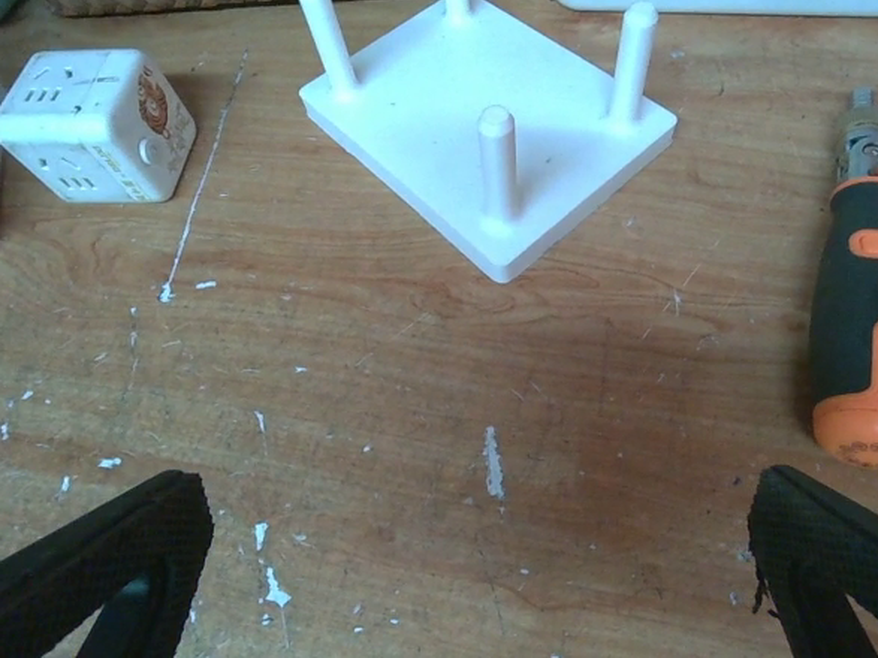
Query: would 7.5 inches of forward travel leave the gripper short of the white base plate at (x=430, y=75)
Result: Yes
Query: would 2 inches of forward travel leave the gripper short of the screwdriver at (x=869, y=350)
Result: Yes
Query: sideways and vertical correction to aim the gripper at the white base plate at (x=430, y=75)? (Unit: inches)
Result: Left by 1.1 inches; up by 1.5 inches
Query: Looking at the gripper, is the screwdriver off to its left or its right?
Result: Right
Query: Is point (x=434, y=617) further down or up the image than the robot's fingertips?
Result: Down
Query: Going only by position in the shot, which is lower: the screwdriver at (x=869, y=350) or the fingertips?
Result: The fingertips
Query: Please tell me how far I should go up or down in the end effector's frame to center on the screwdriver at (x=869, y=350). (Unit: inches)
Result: Down by 1.2 inches
